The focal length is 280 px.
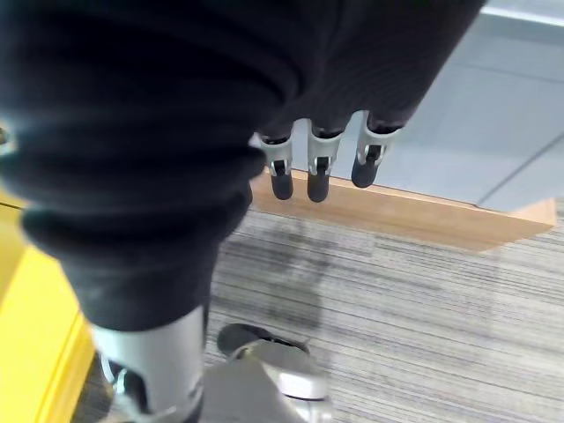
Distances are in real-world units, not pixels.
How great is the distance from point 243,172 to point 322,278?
1.912 ft

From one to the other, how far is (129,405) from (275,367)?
0.769ft

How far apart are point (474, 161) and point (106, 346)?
374mm

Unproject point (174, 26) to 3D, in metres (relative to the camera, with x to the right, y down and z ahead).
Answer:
(-0.015, -0.033, 0.047)

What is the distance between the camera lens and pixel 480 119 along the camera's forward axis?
24.6 centimetres

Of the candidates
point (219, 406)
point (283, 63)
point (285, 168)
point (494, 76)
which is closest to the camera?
point (283, 63)

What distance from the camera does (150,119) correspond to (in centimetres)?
5.1

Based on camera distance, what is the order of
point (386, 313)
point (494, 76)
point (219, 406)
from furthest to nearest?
point (386, 313), point (494, 76), point (219, 406)

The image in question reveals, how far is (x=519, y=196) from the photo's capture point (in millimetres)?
345

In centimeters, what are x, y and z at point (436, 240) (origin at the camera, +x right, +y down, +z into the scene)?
(36.2, 3.2, 60.0)

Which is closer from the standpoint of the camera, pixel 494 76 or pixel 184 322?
pixel 184 322

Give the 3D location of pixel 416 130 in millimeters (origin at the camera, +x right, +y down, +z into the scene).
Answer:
(155, -98, 293)

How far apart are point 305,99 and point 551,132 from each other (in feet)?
0.88

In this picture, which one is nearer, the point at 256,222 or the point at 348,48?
the point at 348,48

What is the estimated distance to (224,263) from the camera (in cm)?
64.4

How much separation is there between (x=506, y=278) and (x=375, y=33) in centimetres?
73.2

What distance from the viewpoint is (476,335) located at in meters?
0.57

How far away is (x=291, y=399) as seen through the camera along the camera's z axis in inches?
10.52

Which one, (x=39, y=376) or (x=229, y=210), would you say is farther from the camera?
(x=39, y=376)

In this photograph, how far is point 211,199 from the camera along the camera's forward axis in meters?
0.07

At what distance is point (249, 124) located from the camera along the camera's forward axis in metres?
0.07

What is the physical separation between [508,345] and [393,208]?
1.253 ft

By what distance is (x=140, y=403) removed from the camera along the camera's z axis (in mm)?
68
